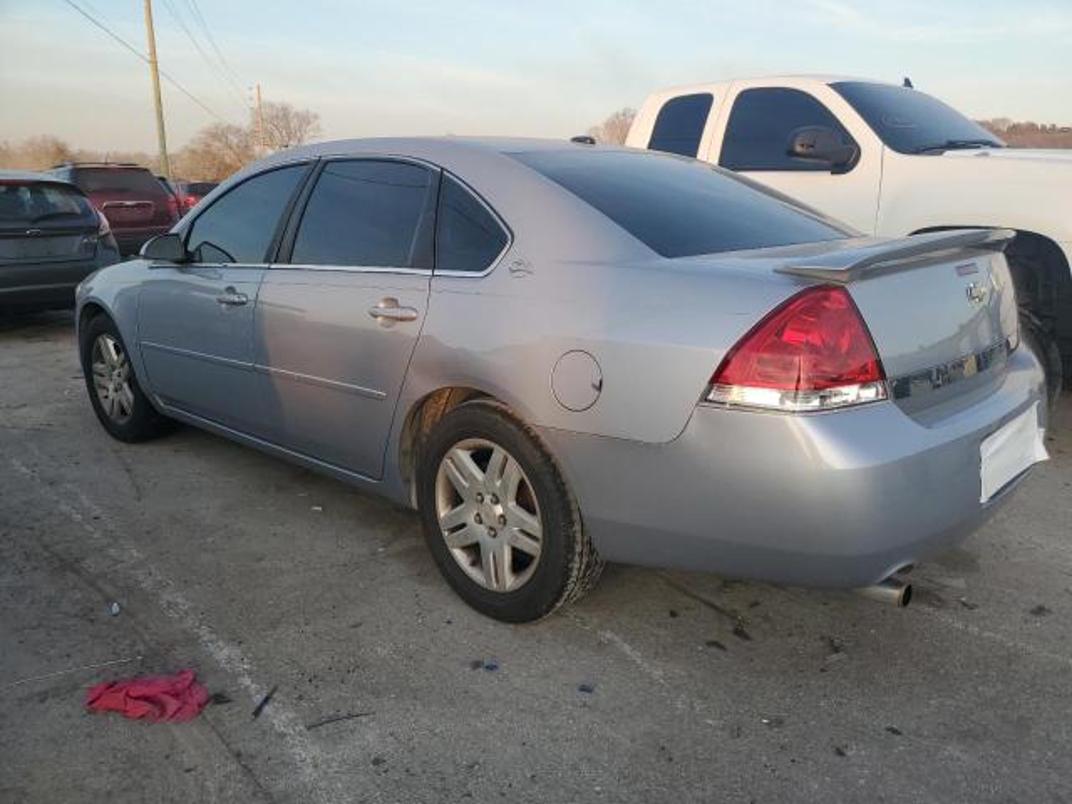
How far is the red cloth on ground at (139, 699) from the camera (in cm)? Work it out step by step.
Edges: (89, 710), (208, 691)
Real size ≈ 34.0 cm
Size in pixels = √((208 − 89)² + (710 − 691)²) = 121 px
Focal length ≈ 890 px
Depth = focal length × real size / size in pixels = 890 × 34.0 / 121 = 250.1 cm
